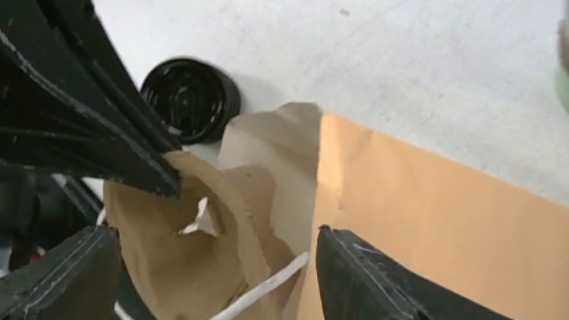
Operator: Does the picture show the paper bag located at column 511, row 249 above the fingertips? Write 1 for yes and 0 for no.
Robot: 0
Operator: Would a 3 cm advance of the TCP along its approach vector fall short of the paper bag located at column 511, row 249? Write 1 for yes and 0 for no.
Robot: 1
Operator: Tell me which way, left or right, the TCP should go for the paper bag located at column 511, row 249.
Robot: right
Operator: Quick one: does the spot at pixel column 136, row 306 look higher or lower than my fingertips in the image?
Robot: lower
